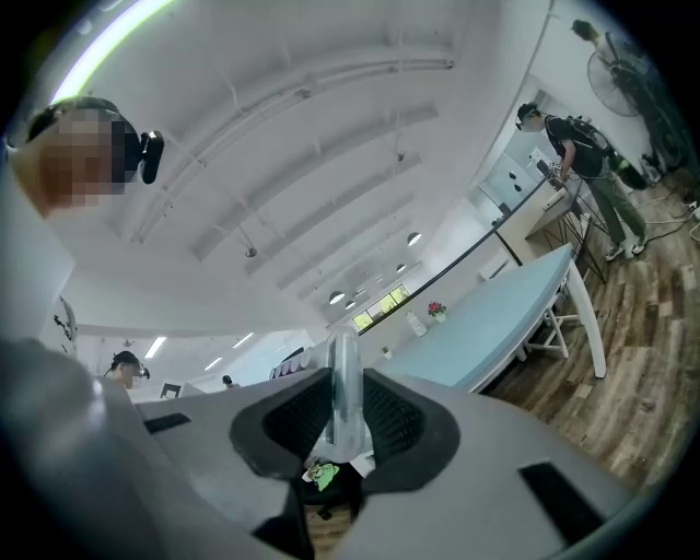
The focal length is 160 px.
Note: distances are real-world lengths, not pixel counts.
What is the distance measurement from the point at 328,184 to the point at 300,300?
13.669 feet

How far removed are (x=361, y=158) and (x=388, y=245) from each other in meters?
3.978

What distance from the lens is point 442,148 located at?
9.366 ft

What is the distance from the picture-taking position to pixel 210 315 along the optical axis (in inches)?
88.79

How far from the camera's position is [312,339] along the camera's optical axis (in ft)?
18.592

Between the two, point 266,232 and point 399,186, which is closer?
point 266,232

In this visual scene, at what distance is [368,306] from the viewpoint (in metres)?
7.347

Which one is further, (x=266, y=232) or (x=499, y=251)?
(x=266, y=232)

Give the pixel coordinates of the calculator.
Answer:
(345, 387)

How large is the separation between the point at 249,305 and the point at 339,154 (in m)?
3.526

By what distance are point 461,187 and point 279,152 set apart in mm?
4000

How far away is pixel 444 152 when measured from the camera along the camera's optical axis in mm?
2901

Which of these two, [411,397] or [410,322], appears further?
[410,322]

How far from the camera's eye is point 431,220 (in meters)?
5.116

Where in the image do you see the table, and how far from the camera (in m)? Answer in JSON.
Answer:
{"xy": [493, 328], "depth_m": 0.450}

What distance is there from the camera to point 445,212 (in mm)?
4285

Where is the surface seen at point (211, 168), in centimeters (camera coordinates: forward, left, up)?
(144.1, 170.0, 145.3)

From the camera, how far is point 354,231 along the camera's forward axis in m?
4.742

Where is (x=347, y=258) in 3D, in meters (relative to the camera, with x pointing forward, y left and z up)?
(5.672, 0.044, 0.939)
